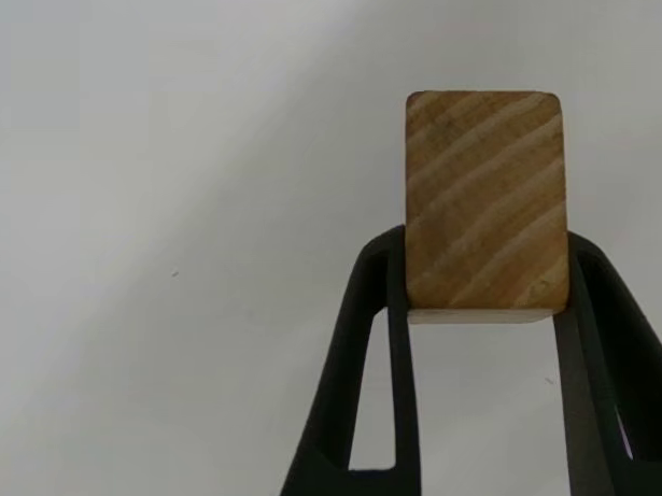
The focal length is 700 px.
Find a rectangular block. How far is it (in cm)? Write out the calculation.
Position in the image: (483, 136)
Edges: (406, 206), (565, 206)
Size in the image = 565 − 406 = 159 px
Actual size ≈ 2.4 cm
Depth = focal length × actual size ÷ size in the image = 700 × 2.4 ÷ 159 = 10.6 cm
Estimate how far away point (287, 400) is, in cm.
28.7
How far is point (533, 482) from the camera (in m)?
0.310
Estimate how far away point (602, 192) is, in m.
0.240
